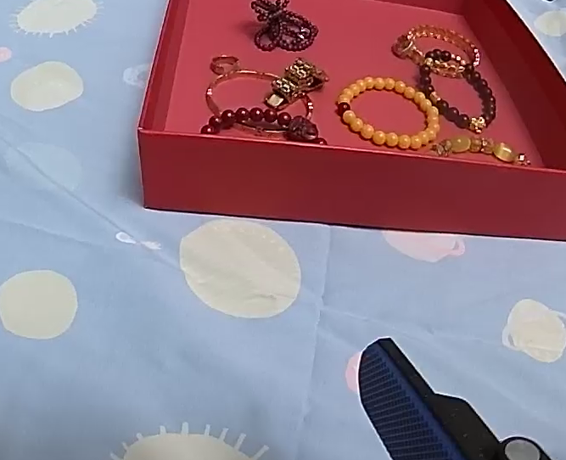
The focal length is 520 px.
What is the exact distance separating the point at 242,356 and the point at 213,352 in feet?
0.04

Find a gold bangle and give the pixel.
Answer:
(437, 40)

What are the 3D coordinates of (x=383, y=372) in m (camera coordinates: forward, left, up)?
(0.106, -0.022, -0.029)

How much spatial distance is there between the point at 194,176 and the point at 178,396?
0.297 feet

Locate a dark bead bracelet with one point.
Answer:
(458, 89)

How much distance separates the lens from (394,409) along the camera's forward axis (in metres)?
0.10

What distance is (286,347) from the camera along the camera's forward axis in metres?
0.20

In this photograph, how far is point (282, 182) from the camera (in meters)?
0.22

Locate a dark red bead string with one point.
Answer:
[280,17]

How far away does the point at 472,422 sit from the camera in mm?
85

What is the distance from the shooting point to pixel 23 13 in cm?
32.7

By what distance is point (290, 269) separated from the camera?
226mm

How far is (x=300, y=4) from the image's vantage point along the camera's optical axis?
1.213 feet

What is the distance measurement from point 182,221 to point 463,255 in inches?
5.36

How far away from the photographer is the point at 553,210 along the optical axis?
24.0 centimetres

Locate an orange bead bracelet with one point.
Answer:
(388, 112)

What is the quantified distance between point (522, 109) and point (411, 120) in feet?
0.29

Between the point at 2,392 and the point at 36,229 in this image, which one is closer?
the point at 2,392

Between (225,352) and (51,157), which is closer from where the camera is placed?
(225,352)

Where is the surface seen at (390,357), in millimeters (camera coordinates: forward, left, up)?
(106, -23, -26)

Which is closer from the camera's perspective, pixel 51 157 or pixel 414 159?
pixel 414 159

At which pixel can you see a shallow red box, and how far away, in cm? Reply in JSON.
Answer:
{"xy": [365, 187], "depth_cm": 22.3}
